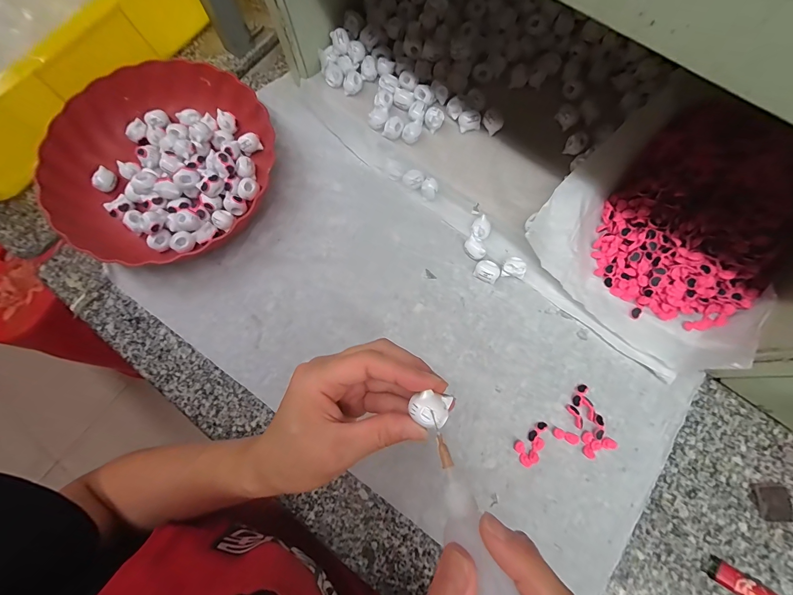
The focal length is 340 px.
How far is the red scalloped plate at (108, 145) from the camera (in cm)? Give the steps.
Edges: (38, 162), (274, 162)
Real size ≈ 27.3 cm
Size in pixels = 274 - 38 = 236 px
Depth = focal length · real size / size in pixels = 340 · 27.3 / 236 = 39.3 cm
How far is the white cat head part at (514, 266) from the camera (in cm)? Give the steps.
Edges: (501, 268), (527, 268)
Real size ≈ 2.8 cm
Size in pixels = 527 - 501 = 26 px
Depth = focal length · real size / size in pixels = 340 · 2.8 / 26 = 36.6 cm
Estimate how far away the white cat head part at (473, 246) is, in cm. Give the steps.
Edges: (465, 241), (485, 256)
Real size ≈ 2.8 cm
Size in pixels = √((485 - 465)² + (256 - 241)²) = 25 px
Depth = focal length · real size / size in pixels = 340 · 2.8 / 25 = 38.1 cm
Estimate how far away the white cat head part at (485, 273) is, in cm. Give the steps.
Edges: (475, 265), (499, 277)
Real size ≈ 2.9 cm
Size in pixels = √((499 - 475)² + (277 - 265)²) = 27 px
Depth = focal length · real size / size in pixels = 340 · 2.9 / 27 = 36.5 cm
